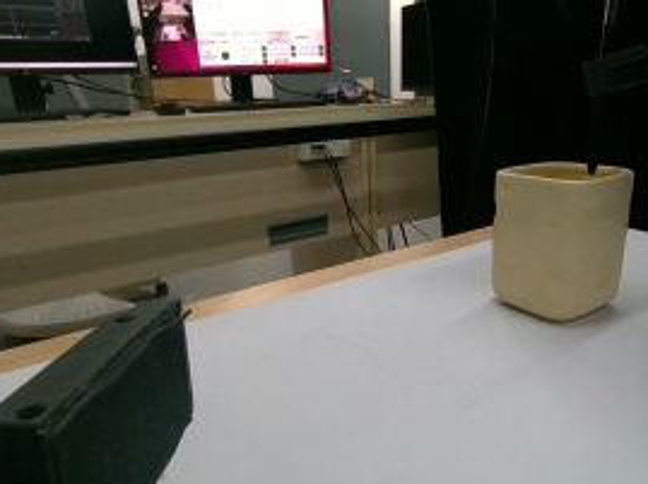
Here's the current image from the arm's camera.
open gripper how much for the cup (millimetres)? 96 mm.
